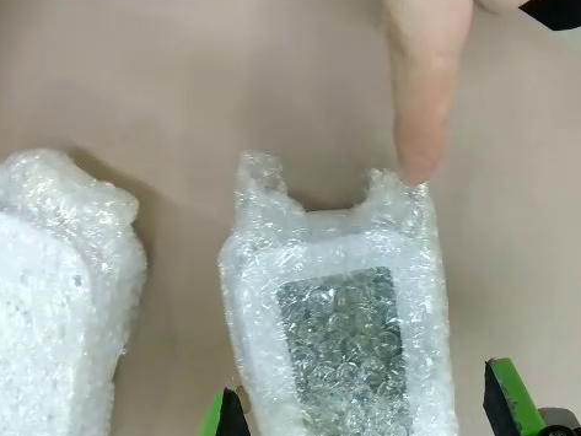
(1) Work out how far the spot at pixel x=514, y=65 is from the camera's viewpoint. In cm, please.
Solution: I'd estimate 19.1 cm.
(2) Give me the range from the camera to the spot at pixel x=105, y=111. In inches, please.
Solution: About 8.0 in from the camera.
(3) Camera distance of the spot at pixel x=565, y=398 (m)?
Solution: It's roughly 0.195 m from the lens.
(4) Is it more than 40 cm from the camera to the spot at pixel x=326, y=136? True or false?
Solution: False.
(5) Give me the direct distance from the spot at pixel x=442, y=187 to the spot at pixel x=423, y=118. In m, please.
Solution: About 0.096 m apart.
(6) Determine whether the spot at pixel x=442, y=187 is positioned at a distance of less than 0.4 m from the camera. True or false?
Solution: True.
